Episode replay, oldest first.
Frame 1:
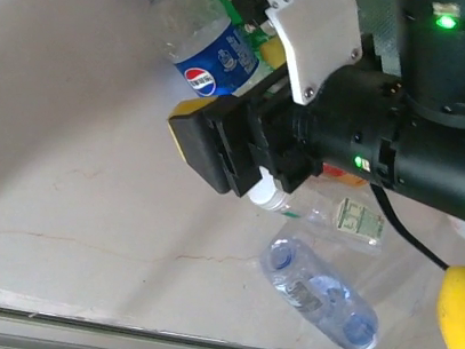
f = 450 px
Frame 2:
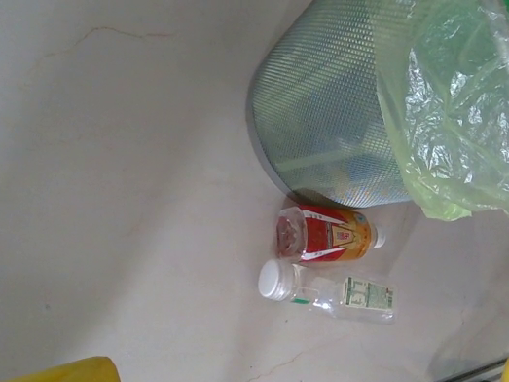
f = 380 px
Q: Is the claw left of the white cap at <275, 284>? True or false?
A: False.
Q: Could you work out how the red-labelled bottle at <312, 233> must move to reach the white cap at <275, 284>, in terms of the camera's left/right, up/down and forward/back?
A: Left 36 mm, down 49 mm, back 13 mm.
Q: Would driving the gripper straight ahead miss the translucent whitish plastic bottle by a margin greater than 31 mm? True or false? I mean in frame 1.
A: False.
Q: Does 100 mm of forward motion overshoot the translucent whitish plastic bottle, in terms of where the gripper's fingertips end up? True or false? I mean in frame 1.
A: False.
